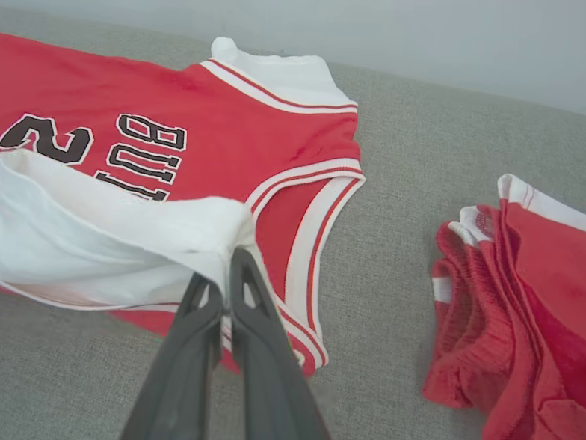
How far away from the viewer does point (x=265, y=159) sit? 11.6 inches
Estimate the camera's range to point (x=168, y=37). 15.4 inches
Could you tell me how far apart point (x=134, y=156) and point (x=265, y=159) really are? 4.1 inches
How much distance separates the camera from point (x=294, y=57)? 15.7 inches
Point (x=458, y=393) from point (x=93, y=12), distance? 26.9 inches
